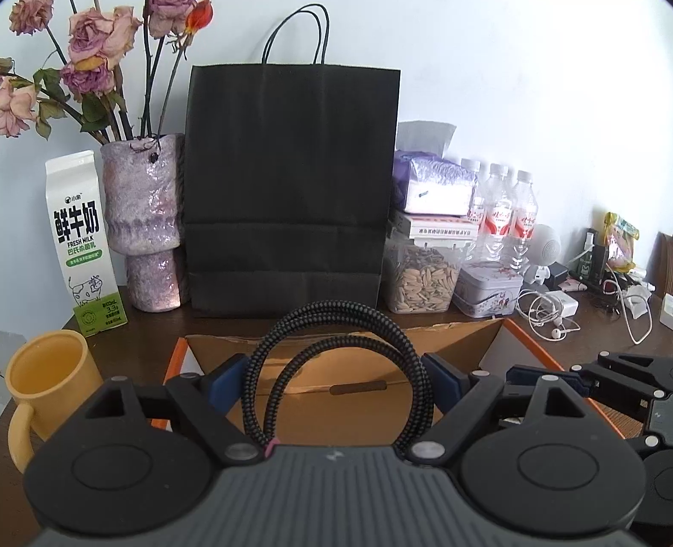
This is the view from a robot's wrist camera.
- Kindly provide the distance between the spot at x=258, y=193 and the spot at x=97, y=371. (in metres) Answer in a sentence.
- The vector from the spot at x=258, y=193 to the spot at x=97, y=371 has a length of 0.263 metres.
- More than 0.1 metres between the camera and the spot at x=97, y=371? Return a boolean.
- True
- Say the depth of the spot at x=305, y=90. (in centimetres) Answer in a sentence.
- The spot at x=305, y=90 sits 32.6 centimetres from the camera.
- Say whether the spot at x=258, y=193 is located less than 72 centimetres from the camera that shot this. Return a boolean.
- True
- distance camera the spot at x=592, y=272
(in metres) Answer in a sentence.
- The spot at x=592, y=272 appears at a camera distance of 0.563 metres.
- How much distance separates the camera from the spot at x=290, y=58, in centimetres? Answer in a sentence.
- The range from the camera to the spot at x=290, y=58 is 38.0 centimetres.
